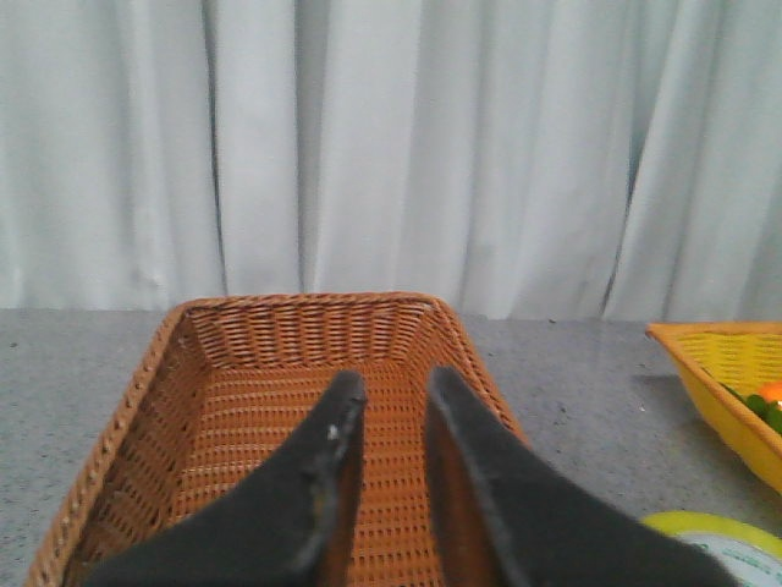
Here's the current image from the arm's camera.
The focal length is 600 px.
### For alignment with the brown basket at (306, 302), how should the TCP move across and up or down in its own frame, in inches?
2.8 inches to the left and 5.7 inches down

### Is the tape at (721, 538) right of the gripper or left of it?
right

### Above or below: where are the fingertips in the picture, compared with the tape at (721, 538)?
above

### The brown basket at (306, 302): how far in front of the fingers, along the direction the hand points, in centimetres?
39.9 centimetres

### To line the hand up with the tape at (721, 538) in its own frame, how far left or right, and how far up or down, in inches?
6.9 inches to the right and 6.8 inches down

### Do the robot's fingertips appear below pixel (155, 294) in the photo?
yes

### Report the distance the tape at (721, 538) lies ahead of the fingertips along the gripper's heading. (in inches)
5.9 inches

